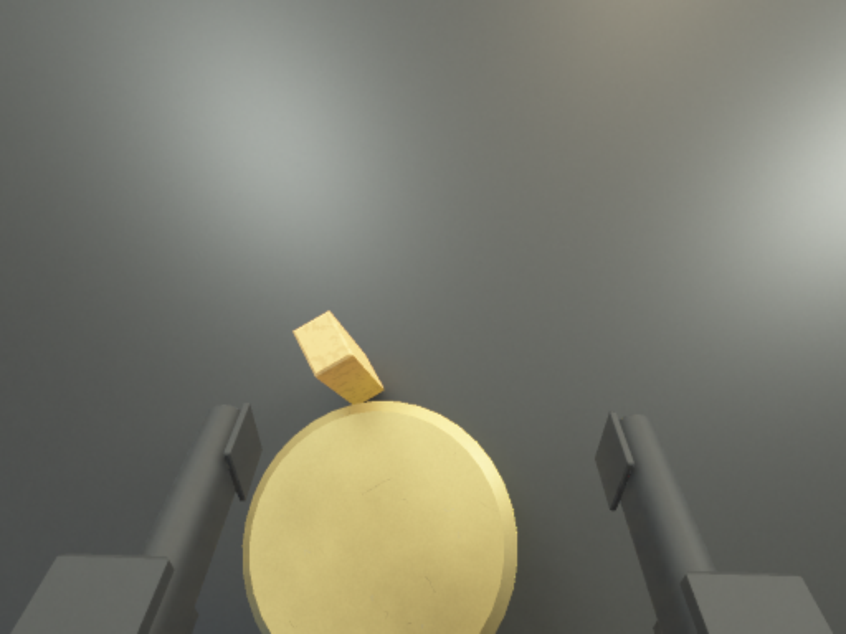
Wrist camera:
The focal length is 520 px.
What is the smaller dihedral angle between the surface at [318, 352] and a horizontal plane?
~1°
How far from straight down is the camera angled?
~21°
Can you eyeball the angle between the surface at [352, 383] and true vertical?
~0°
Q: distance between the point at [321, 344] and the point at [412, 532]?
~6 cm
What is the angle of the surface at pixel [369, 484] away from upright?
~90°
